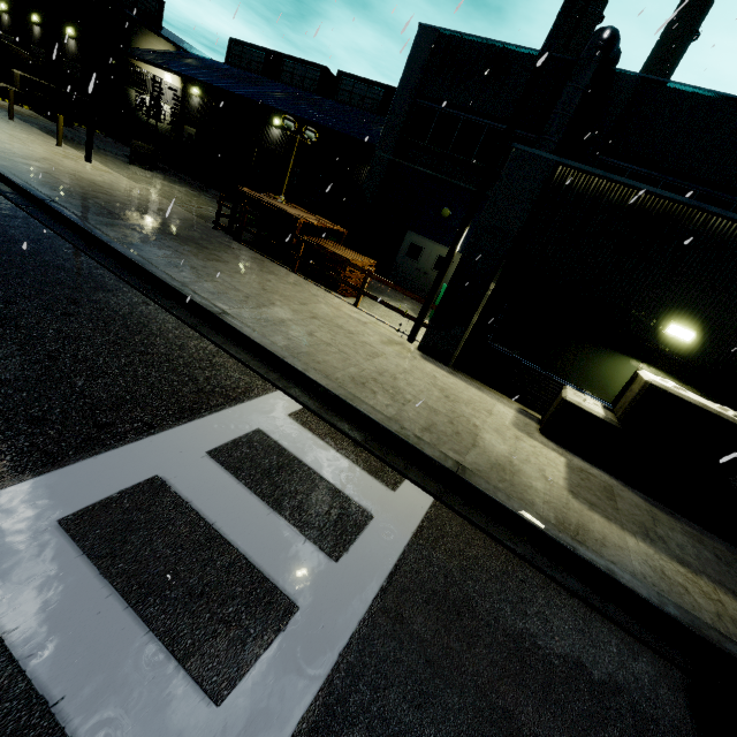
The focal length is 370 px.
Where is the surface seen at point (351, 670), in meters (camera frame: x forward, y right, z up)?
(2.78, -0.13, -2.28)

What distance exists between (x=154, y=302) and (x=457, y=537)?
6475 millimetres

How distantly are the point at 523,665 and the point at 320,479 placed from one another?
2.64 m

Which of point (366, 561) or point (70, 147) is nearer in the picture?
point (366, 561)

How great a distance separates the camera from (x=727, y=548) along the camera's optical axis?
21.0ft

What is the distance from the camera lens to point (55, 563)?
2.66 metres

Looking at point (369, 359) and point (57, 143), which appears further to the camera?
point (57, 143)

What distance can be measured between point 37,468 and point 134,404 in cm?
122

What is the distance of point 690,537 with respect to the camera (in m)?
6.25

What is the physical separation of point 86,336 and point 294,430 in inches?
126

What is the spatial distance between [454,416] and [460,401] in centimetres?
85

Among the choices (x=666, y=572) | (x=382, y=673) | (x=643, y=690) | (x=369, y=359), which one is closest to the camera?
(x=382, y=673)

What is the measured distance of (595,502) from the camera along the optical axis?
605 centimetres

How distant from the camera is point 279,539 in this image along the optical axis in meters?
3.52

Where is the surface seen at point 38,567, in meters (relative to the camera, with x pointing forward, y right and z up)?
(2.60, -2.33, -1.40)

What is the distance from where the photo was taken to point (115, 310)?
6.09 metres

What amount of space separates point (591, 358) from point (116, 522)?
8888 mm

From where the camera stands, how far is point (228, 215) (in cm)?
1334

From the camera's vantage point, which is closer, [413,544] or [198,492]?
[198,492]

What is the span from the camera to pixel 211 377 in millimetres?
5461

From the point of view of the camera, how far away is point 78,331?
205 inches

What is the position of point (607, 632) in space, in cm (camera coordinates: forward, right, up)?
(407, 264, -292)

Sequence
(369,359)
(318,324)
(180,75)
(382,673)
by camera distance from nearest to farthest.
(382,673)
(369,359)
(318,324)
(180,75)
